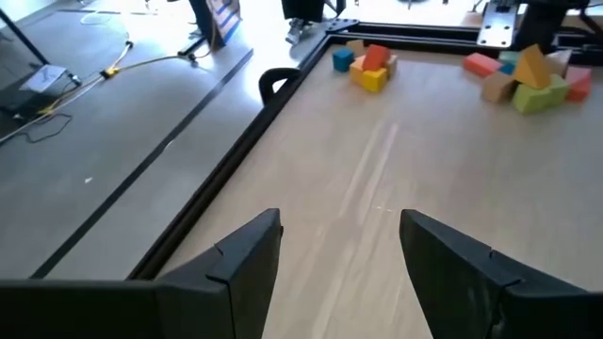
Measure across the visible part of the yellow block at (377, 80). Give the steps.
Real span ~ 4.0 cm
Edges: (363, 80), (386, 80)
Apparent span = 386 - 363 = 23 px
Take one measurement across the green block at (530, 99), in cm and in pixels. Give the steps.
Real span ~ 3.5 cm
Edges: (529, 113), (532, 89)
Apparent span = sqrt((532 - 529)**2 + (113 - 89)**2) = 24 px
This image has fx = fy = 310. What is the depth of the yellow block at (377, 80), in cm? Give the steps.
Depth = focal length * real span / apparent span = 310 * 4.0 / 23 = 53.9 cm
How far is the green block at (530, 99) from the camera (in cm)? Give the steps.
Depth = focal length * real span / apparent span = 310 * 3.5 / 24 = 45.2 cm
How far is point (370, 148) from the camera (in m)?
0.440
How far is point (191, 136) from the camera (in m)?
1.997
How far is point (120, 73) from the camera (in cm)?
273.3
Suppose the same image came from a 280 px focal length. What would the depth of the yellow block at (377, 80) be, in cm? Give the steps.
Depth = focal length * real span / apparent span = 280 * 4.0 / 23 = 48.7 cm
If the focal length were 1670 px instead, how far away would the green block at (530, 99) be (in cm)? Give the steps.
Depth = focal length * real span / apparent span = 1670 * 3.5 / 24 = 243.5 cm
